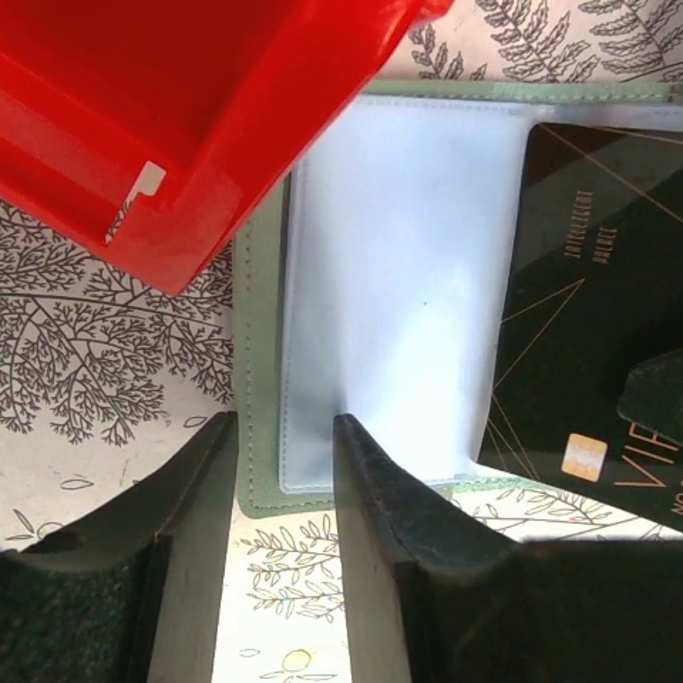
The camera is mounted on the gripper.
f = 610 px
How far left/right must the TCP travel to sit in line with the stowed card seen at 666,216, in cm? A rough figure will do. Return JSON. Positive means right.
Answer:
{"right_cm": 8}
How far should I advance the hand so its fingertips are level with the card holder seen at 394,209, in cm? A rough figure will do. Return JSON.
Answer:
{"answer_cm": 3}
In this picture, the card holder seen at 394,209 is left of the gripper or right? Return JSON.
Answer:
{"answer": "right"}
